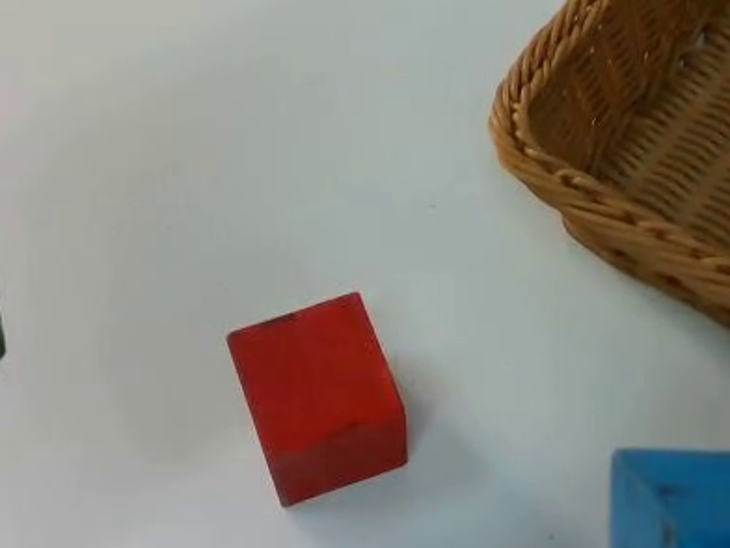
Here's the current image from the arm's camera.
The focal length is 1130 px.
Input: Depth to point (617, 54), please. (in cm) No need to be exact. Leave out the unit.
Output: 46
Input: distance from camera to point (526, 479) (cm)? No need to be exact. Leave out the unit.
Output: 41
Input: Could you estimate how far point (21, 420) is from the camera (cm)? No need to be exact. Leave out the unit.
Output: 43
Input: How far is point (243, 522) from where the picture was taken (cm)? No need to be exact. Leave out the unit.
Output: 40
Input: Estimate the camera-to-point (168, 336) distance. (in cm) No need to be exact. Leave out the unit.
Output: 44
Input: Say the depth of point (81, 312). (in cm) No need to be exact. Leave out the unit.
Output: 45
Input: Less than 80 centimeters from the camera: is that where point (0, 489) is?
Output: yes
